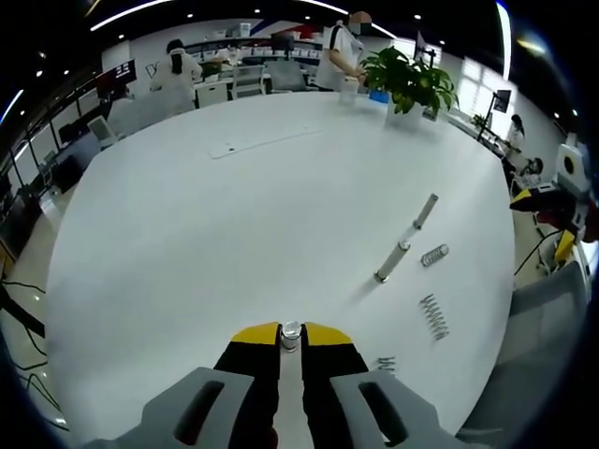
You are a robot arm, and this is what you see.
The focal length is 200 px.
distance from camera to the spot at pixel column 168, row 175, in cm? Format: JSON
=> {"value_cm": 31.9}
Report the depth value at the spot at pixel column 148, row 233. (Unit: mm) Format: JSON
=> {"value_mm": 224}
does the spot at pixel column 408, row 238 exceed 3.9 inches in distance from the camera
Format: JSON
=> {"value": true}
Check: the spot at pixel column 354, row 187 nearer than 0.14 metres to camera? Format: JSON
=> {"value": false}
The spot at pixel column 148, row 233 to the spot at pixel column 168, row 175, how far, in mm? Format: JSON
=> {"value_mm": 153}
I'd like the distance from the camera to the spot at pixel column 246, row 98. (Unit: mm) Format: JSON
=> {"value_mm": 801}
